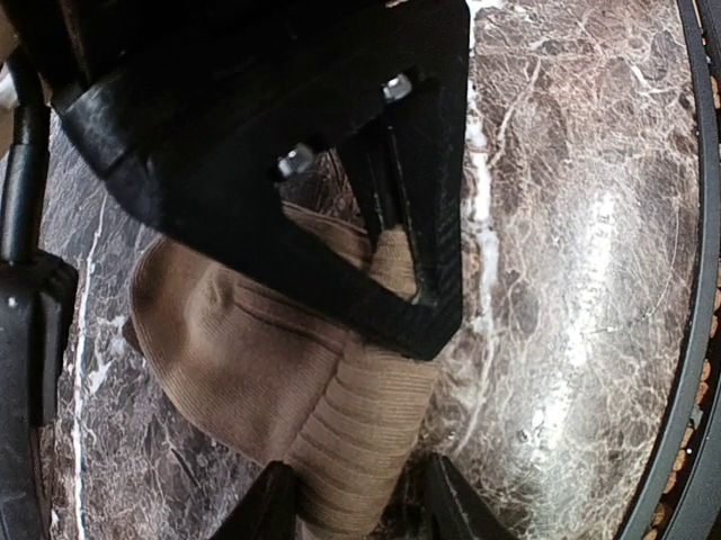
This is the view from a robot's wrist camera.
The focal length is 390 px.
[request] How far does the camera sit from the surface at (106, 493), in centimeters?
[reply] 12.8 centimeters
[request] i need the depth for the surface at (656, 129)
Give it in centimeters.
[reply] 10.3 centimeters
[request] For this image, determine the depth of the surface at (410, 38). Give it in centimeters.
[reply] 5.1 centimeters
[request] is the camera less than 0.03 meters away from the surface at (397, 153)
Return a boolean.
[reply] false
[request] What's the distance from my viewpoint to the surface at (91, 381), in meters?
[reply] 0.141 meters
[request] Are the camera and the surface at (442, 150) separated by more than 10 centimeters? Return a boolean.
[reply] false
